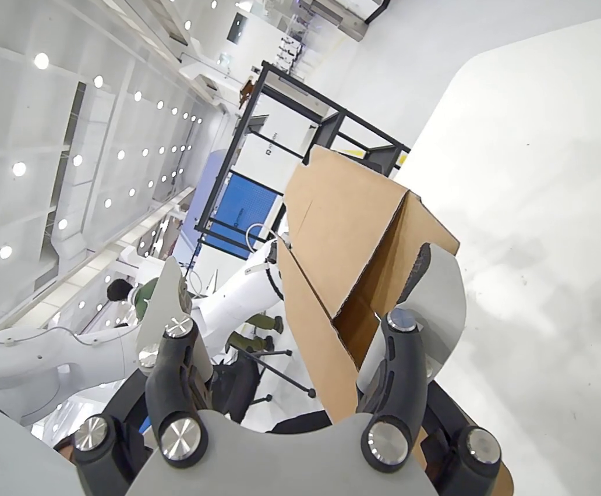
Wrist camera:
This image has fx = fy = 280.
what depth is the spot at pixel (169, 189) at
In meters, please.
I'd say 5.78 m.
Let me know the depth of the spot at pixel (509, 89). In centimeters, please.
43 cm.
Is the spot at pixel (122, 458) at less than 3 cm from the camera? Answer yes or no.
No
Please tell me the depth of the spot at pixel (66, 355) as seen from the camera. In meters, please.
About 0.40 m.
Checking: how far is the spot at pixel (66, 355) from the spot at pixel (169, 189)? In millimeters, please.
About 6081 mm, straight-line.
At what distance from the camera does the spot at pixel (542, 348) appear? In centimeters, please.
27 cm, roughly.
